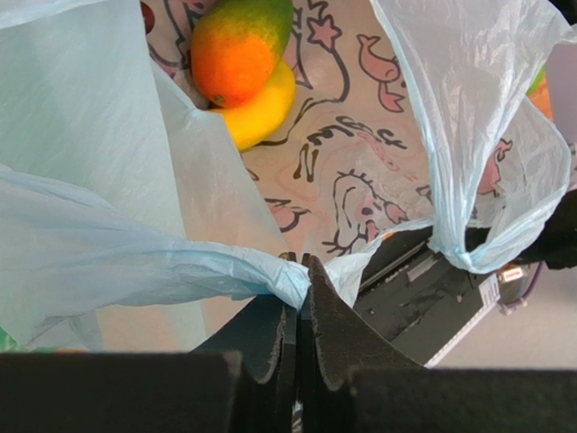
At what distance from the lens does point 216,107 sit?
350 mm

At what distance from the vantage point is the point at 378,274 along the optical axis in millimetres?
499

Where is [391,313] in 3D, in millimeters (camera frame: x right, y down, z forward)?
(108, 102, 503)

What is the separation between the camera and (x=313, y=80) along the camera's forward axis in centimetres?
40.7

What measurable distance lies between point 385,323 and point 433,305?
8.3 centimetres

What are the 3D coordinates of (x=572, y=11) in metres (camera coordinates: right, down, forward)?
(0.201, -0.145, 0.327)

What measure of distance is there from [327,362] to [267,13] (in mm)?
317

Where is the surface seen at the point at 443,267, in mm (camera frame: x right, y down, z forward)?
(184, 60, 562)

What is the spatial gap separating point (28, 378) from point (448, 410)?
1.11 inches

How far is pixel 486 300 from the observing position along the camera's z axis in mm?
623

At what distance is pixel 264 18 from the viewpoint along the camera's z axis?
337mm

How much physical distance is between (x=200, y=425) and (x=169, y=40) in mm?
353

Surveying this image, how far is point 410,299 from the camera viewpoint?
0.523 metres

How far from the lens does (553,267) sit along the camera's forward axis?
57.1 centimetres

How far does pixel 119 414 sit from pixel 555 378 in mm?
29

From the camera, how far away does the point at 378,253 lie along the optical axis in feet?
1.635

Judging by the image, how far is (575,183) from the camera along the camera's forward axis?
0.820 metres

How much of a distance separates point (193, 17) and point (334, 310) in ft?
1.042
